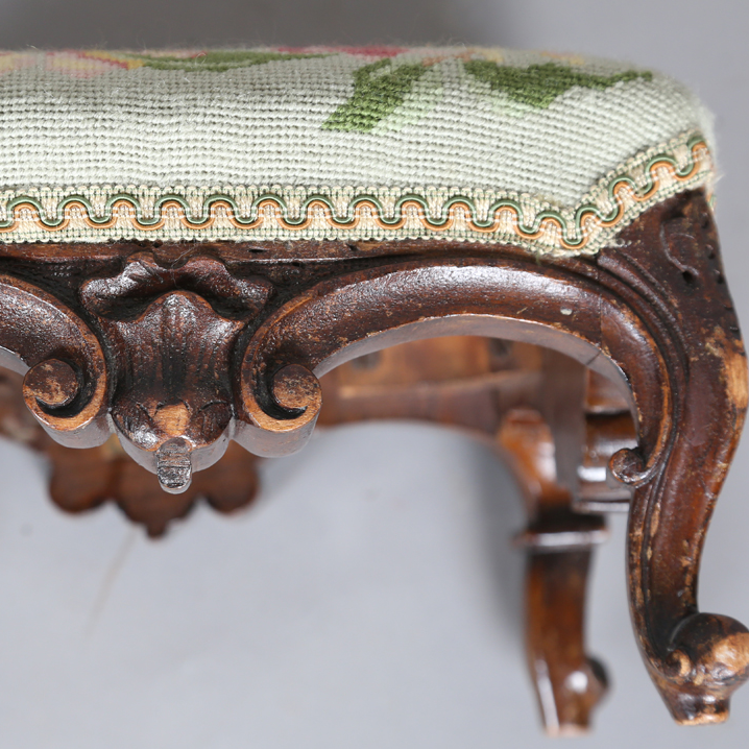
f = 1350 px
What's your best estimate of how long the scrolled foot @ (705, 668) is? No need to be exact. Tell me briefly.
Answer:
close to 3 centimeters
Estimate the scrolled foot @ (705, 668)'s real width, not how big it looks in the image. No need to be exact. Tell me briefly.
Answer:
Close to 2 centimeters.
